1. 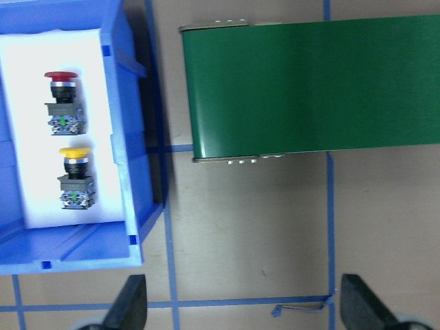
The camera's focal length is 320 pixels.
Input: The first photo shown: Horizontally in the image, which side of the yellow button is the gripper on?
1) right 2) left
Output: 1) right
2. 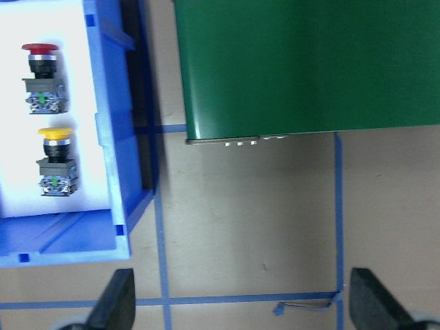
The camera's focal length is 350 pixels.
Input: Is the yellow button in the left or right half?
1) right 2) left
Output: 2) left
